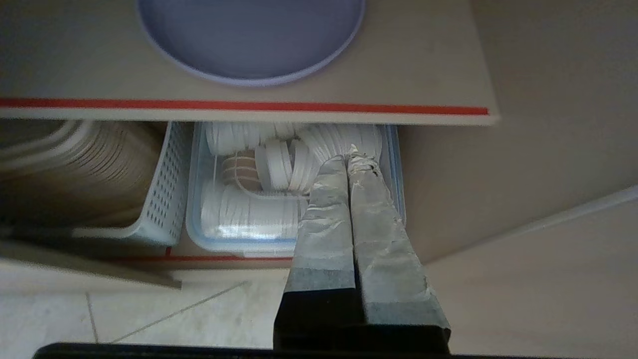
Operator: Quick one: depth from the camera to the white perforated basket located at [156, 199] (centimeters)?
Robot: 48.8 centimeters.
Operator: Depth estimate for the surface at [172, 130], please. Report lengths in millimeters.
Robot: Somewhere near 503 millimeters.
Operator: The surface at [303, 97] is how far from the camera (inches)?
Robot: It's 11.1 inches away.
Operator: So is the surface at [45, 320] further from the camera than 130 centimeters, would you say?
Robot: No
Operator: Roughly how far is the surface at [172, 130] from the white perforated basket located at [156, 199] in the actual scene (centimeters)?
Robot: It comes to 10.8 centimeters.
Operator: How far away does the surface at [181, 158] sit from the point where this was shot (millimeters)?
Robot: Around 565 millimeters.
